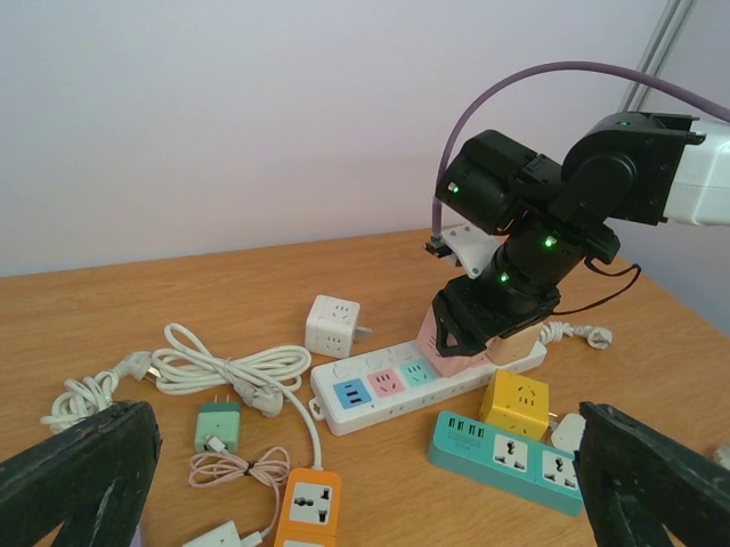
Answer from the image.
In this camera frame, the fingers aim at the teal power strip near (x=526, y=467) once they move down.
Along where the gripper points, the separation between its tips and the teal power strip near (x=526, y=467) is 0.241 m.
In the gripper's forward direction, the gap from the tips to the yellow cube near (x=516, y=405) measures 0.287 m.
Looking down the gripper's axis, the fingertips are behind the white power strip near (x=363, y=390) by 0.314 m.
Compared with the fingertips, the white power strip near (x=363, y=390) sits off to the side by 0.004 m to the left.
In the left-right direction, the teal power strip near (x=526, y=467) is displaced from the claw by 0.159 m to the right.
